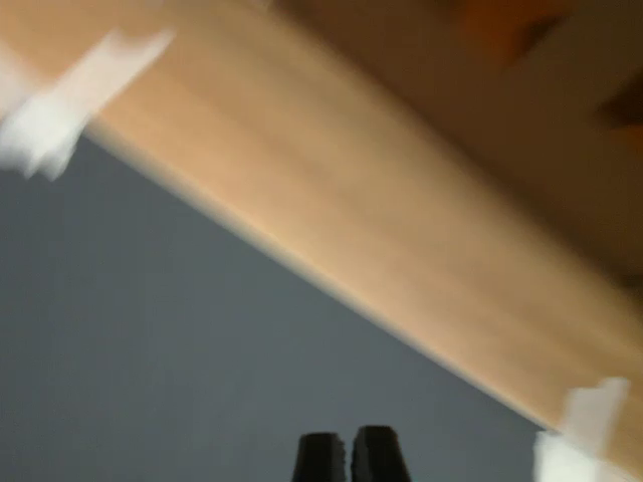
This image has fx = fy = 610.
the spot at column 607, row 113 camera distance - 34 centimeters
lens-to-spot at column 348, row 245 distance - 37 centimeters
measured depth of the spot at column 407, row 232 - 39 centimeters
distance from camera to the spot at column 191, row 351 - 33 centimeters
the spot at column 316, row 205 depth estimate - 38 centimeters
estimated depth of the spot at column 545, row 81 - 35 centimeters
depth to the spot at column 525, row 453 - 35 centimeters
